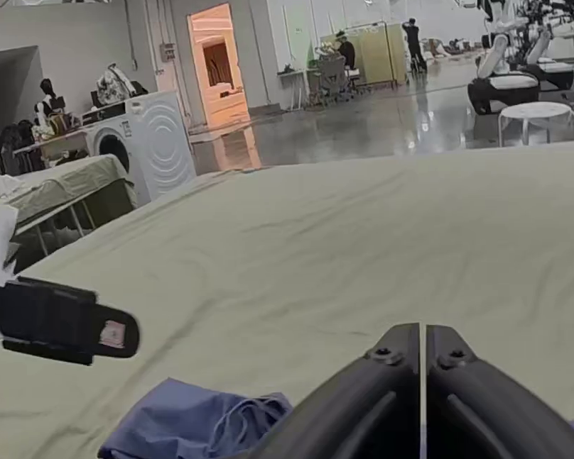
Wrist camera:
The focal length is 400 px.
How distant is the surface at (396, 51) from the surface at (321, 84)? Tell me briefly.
They're about 1.67 m apart.
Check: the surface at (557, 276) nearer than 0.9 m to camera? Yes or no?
Yes
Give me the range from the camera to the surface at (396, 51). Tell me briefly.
The camera is 7.19 m from the surface at (396, 51).
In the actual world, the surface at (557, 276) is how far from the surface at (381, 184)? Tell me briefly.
My estimate is 0.58 m.
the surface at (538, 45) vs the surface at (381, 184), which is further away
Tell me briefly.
I'd go with the surface at (538, 45).
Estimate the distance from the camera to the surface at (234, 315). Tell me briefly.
It's roughly 0.58 m from the lens.
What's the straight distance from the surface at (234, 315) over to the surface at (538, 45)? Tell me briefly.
It comes to 5.17 m.
